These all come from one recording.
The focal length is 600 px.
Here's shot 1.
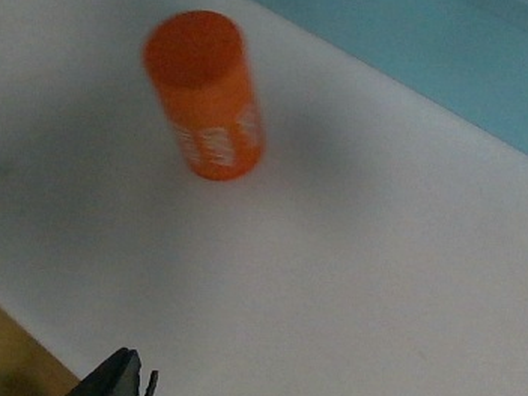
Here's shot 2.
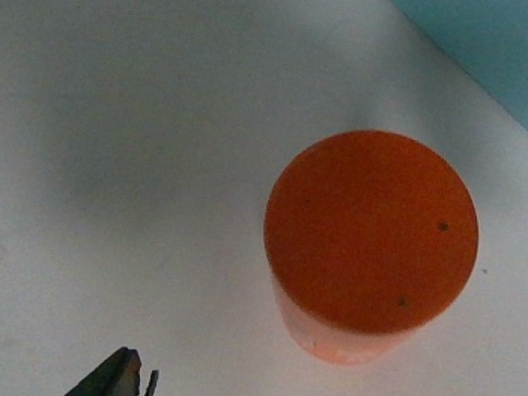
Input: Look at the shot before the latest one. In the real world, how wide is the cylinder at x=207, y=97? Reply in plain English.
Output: The cylinder at x=207, y=97 measures 4.2 cm across.
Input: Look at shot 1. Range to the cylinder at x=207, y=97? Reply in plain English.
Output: The depth of the cylinder at x=207, y=97 is 25.7 cm.
